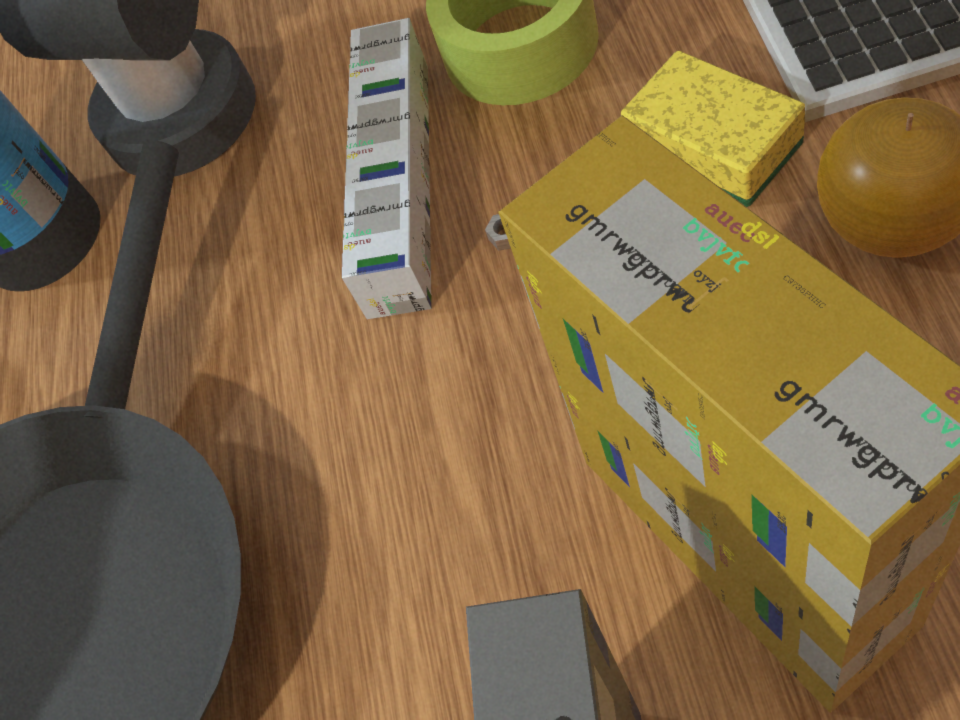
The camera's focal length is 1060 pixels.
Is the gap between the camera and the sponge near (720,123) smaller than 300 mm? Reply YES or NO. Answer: NO
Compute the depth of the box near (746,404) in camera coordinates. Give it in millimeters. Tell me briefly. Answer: Approximately 313 mm.
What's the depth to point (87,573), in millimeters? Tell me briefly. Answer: The camera is 585 mm from point (87,573).
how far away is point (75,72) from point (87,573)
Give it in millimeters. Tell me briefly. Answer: It comes to 415 mm.
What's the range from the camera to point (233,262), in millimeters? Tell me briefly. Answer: About 678 mm from the camera.
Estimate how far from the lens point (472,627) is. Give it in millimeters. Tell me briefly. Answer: It's roughly 331 mm from the lens.
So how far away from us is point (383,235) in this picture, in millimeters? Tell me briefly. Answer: Looks like 601 mm.
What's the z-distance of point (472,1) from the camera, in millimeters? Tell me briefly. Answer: Looks like 715 mm.
